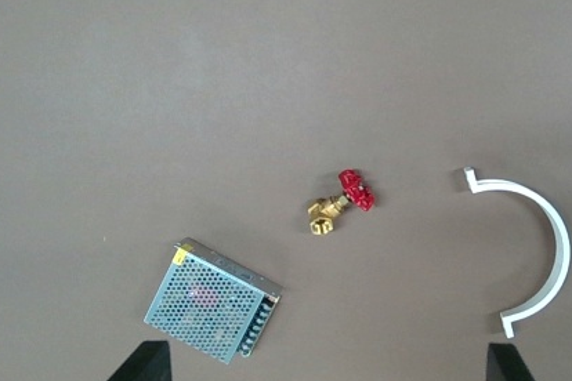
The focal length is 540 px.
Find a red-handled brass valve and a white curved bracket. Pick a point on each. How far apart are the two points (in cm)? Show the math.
Red-handled brass valve: pixel (325, 211), depth: about 58.8 cm
White curved bracket: pixel (553, 285), depth: about 59.5 cm
Offset across the image: about 26.6 cm
Depth offset = 59.5 - 58.8 = 0.7 cm
Straight-line distance = sqrt(offset across the image^2 + depth offset^2) = sqrt(26.6^2 + 0.7^2) = 26.6 cm
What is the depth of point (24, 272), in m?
0.642
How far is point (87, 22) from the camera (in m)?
0.603
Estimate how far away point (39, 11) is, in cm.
60.4
